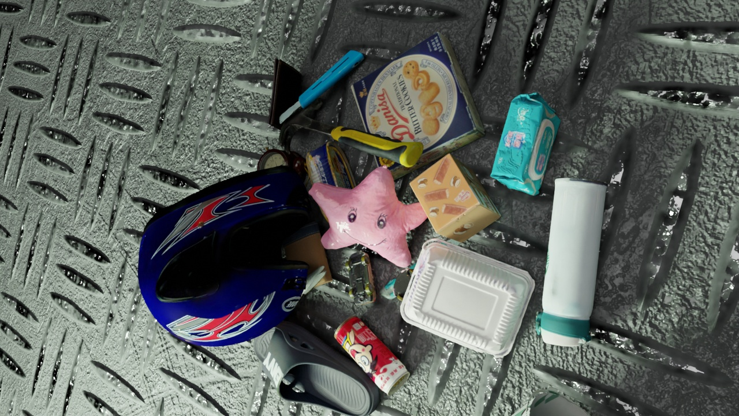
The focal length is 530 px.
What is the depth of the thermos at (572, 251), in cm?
71.8
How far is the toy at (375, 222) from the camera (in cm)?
84.0
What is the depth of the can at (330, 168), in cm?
93.1
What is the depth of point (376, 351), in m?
0.846
